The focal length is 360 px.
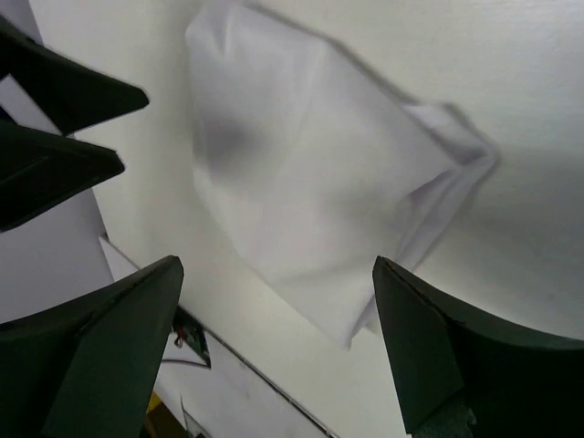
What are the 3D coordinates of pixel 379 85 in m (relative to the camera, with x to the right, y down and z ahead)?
(0.055, -0.087, 0.223)

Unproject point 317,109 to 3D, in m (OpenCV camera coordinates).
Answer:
(0.018, -0.084, 0.263)

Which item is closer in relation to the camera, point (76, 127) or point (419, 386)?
point (419, 386)

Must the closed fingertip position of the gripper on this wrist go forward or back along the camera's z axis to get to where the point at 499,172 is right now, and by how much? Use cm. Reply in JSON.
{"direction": "forward", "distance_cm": 4.6}

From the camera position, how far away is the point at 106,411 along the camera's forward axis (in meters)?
0.09

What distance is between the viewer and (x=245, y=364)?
0.55 metres

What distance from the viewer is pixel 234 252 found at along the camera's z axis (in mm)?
433

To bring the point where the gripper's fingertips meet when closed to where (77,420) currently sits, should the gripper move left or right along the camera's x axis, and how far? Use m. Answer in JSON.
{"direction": "left", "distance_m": 0.042}

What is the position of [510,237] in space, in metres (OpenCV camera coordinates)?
(0.127, 0.008, 0.206)

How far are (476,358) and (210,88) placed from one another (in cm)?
32.5

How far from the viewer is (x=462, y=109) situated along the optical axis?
196 mm

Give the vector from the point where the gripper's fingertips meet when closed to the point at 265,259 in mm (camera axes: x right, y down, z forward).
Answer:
(-22, 20, 220)

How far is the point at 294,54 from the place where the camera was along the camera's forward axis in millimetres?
255

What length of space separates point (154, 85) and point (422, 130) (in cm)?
32.1

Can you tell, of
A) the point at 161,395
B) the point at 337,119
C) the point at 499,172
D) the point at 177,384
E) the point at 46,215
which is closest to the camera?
the point at 499,172

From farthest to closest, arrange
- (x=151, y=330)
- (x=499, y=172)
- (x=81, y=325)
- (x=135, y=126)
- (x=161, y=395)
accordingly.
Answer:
(x=161, y=395), (x=135, y=126), (x=499, y=172), (x=151, y=330), (x=81, y=325)

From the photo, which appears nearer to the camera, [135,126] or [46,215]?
[135,126]

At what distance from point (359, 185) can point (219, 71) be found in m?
0.16

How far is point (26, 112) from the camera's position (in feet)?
2.12

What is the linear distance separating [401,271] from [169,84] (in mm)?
355

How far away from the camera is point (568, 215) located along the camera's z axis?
7.16 inches

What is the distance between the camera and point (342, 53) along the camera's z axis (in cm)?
23.1

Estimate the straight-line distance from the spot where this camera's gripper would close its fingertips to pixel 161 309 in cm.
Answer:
4.8

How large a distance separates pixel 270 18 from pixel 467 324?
250mm

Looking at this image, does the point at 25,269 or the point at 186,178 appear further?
the point at 25,269

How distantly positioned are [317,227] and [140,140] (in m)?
0.32

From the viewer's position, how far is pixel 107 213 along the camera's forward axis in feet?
2.44
